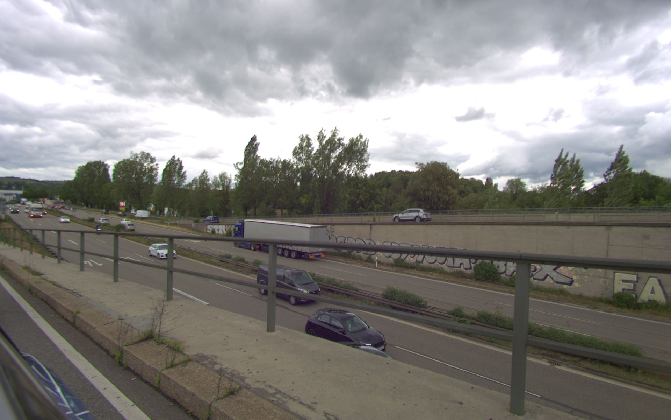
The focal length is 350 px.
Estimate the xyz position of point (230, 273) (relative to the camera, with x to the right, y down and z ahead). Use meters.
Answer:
(-9.15, 5.81, 32.07)

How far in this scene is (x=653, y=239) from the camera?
24722 millimetres

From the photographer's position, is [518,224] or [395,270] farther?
[395,270]

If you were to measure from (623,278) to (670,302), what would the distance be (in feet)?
9.33

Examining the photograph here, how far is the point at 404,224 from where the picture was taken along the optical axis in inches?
1485

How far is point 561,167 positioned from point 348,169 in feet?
130

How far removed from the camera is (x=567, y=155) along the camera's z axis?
37.8m

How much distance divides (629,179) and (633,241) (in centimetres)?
1182

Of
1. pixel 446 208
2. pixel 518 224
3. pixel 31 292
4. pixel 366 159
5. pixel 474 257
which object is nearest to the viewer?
pixel 31 292

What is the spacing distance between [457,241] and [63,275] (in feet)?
105

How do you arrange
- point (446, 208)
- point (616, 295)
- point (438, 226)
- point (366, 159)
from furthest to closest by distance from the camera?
point (366, 159)
point (446, 208)
point (438, 226)
point (616, 295)

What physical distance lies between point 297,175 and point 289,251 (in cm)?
2432

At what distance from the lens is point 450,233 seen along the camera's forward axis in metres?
34.5

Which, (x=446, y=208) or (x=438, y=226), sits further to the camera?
(x=446, y=208)

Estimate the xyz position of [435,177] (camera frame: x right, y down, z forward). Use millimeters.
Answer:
(13518, -3939, 44952)

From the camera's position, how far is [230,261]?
34551 mm

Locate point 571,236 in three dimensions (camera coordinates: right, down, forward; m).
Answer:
(19.32, 2.11, 27.88)

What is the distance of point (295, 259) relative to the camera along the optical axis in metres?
41.0

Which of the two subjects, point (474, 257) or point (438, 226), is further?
point (438, 226)

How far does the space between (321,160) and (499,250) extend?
4553cm

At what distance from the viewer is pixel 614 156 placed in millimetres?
34884

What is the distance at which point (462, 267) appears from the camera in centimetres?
3362

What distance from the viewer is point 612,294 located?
2618 cm
